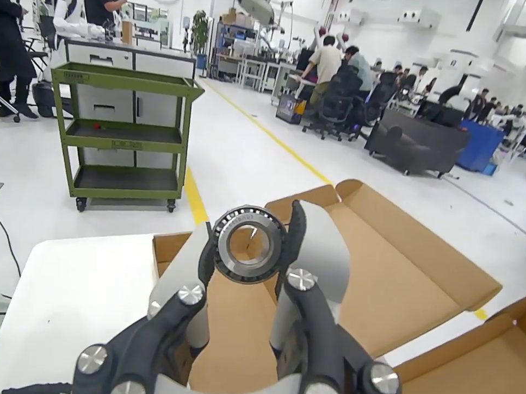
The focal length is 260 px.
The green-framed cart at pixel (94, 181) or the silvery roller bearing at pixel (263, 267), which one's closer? silvery roller bearing
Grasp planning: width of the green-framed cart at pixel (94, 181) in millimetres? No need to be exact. 622
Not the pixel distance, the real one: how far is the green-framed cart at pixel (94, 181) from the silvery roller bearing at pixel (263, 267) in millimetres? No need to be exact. 1679
